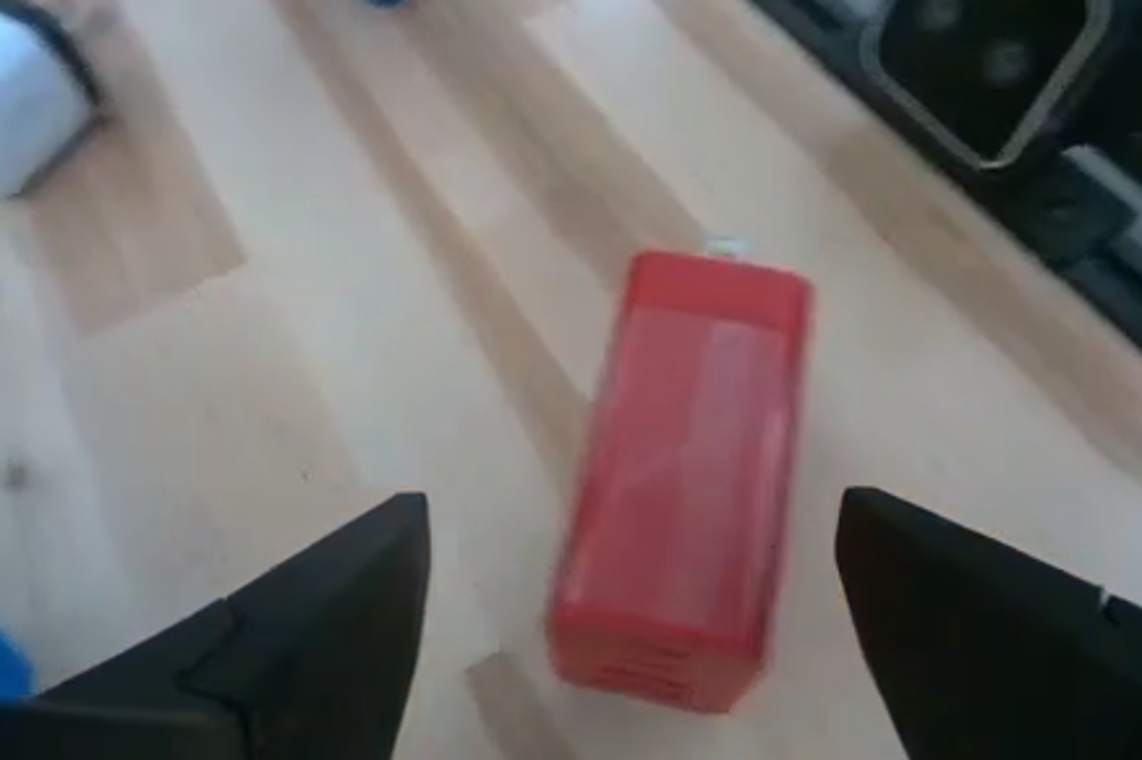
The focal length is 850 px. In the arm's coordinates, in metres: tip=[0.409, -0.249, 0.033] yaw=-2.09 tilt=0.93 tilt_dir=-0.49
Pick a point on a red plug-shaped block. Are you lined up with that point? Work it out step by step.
Red plug-shaped block: pixel (683, 481)
Spot straight below the gripper: (645, 526)
Error right in the picture: about 0.005 m
Error up in the picture: about 0.004 m
Picture right, in the arm's axes = (cos(yaw), sin(yaw)) = (cos(-2.09), sin(-2.09)) = (-0.496, -0.868)
Picture up, in the arm's axes = (-sin(yaw), cos(yaw)) = (0.868, -0.496)
Move = error right * picture right + error up * picture up = 0.005 * (-0.496, -0.868) + 0.004 * (0.868, -0.496) = (0.001, -0.006) m
New position = tip + move = (0.409, -0.249) + (0.001, -0.006) = (0.410, -0.255) m
Distance to move = sqrt(0.001^2 + (-0.006)^2) = 0.006 m
Lined up (within 0.02 m)? 0.006 < 0.02, so yes
